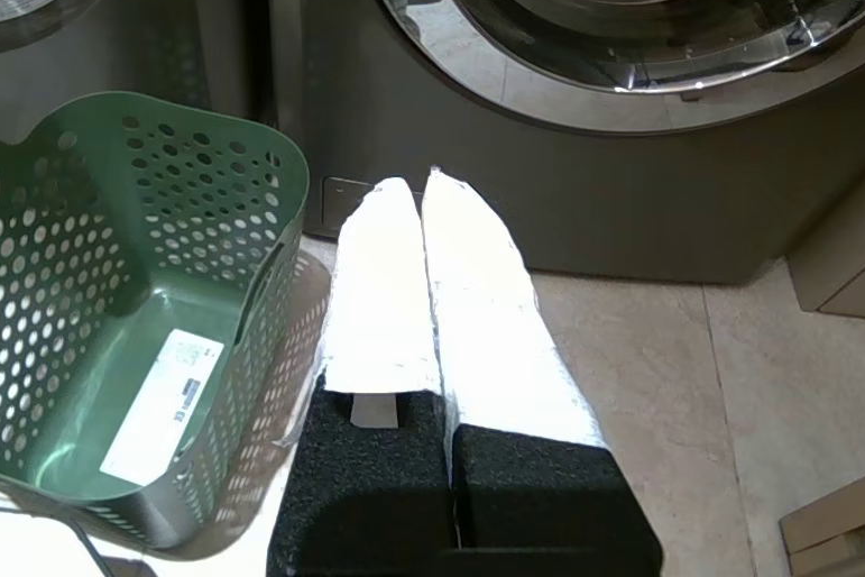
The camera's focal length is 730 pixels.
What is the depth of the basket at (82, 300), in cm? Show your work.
True size ≈ 44.3 cm
Endpoints: (10, 486), (161, 100)
Apparent size = √((161 − 10)² + (486 − 100)²) = 414 px
Depth = focal length × true size ÷ apparent size = 730 × 44.3 ÷ 414 = 78.1 cm
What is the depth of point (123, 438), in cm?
85.4
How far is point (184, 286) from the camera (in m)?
0.965
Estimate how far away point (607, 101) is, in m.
0.714
